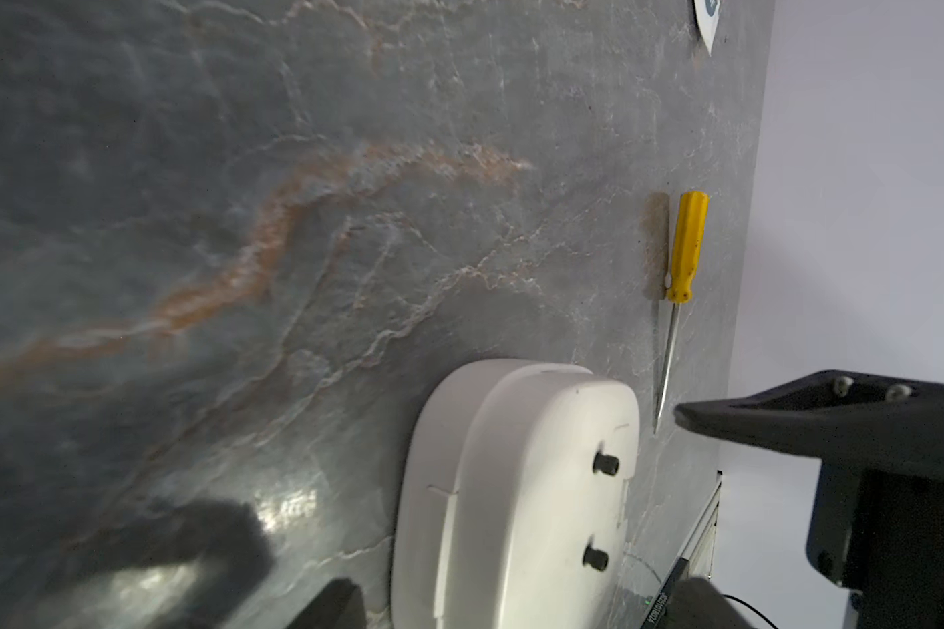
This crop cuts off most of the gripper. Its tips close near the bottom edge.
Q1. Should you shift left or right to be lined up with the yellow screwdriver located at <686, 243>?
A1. Right

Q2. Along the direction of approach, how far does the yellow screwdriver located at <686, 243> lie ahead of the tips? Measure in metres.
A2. Approximately 0.227 metres

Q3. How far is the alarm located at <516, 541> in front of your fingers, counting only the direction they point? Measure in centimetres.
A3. Approximately 1.5 centimetres

